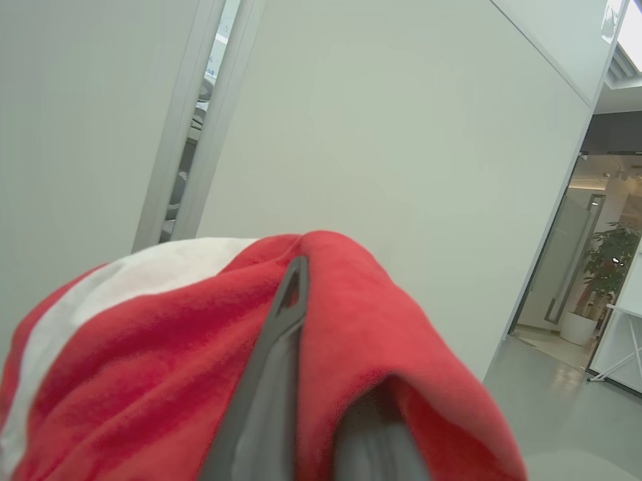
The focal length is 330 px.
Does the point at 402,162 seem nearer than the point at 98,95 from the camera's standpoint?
No

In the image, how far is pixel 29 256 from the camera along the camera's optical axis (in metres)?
0.40

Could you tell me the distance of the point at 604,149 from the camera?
346.4 centimetres

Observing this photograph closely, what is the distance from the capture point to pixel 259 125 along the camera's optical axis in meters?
0.49

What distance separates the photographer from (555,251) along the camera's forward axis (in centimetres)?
372.8

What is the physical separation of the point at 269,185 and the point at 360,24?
29.8cm

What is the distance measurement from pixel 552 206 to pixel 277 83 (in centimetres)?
80.2

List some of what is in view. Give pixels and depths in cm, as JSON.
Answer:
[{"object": "plant", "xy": [609, 267], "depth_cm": 372.7}]

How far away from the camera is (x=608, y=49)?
0.85 meters

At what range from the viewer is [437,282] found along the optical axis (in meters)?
0.76

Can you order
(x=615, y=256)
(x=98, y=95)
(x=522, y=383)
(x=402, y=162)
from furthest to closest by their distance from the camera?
(x=615, y=256) → (x=522, y=383) → (x=402, y=162) → (x=98, y=95)

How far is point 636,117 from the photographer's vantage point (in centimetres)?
321.0

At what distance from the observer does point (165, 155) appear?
17.82 inches

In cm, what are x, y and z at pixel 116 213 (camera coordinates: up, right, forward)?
(3.8, -28.5, 44.0)

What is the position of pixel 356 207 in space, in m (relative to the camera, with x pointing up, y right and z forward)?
(0.061, 0.067, 0.610)

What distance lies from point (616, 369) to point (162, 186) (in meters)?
3.59

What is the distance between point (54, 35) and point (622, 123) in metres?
4.57

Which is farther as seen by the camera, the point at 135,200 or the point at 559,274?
the point at 559,274
